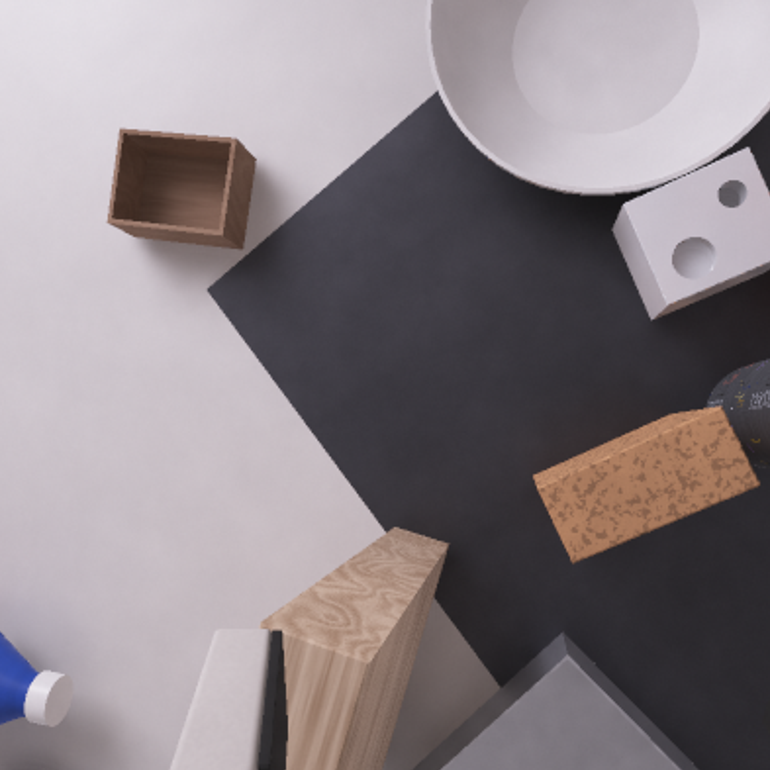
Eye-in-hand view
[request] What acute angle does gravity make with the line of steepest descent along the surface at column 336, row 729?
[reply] 89 deg
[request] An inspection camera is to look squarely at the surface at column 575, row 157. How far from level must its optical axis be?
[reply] 59 deg
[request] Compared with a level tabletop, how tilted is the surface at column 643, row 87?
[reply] 0 deg
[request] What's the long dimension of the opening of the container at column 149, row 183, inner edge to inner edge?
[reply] 6.6 cm
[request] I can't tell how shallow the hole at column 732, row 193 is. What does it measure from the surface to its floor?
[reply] 1.3 cm
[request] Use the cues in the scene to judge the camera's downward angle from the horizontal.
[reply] 80 deg
